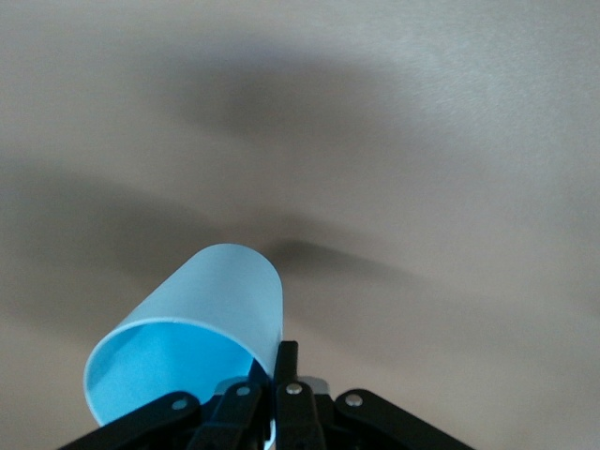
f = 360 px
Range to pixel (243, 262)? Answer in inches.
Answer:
Maybe 6.7 inches.
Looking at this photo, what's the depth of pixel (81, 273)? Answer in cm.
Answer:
26.2 centimetres from the camera.
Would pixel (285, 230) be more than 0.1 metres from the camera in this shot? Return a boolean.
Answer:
true
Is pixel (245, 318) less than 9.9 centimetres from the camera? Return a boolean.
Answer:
false
